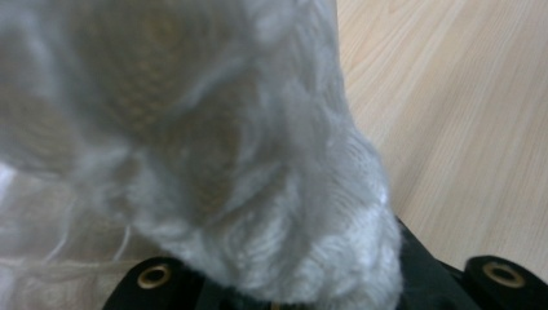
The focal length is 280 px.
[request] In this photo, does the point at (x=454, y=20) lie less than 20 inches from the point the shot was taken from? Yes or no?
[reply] Yes.
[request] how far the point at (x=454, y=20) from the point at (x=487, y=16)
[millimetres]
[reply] 27 millimetres.
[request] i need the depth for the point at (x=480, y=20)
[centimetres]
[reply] 26.4 centimetres.
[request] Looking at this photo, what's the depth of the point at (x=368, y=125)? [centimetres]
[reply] 23.4 centimetres.
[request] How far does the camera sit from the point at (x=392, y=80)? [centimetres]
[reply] 25.4 centimetres.
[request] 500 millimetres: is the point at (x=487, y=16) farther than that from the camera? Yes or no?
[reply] No.
